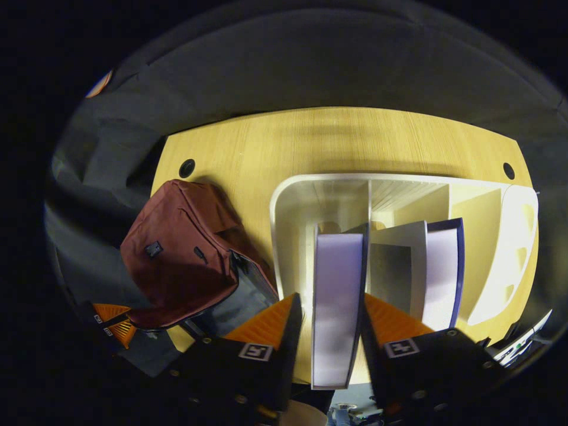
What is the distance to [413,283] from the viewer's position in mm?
99

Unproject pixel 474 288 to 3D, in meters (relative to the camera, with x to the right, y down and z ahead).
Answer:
(0.235, 0.112, 0.130)

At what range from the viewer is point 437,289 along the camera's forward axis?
78 mm

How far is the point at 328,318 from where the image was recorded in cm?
11.0

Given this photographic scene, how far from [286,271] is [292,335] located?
0.109m

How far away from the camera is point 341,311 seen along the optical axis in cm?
11.0

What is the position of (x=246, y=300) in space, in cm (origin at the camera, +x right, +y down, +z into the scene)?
(-7.7, 18.1, 31.6)

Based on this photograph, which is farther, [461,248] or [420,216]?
[420,216]

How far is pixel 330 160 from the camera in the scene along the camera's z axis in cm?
34.4

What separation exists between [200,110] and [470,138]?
64.8cm

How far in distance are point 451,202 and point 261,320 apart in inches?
7.64

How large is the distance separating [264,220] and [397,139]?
0.329 m

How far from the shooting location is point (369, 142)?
12.84 inches

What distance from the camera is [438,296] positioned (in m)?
0.077

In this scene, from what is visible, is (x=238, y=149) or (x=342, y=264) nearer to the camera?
(x=342, y=264)

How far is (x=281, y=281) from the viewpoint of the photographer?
0.582 feet

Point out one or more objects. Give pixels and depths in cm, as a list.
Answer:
- table (326, 142): 35.6 cm
- bookshelf (296, 201): 21.2 cm
- schoolbag (178, 254): 29.3 cm

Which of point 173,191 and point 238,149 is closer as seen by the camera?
point 173,191
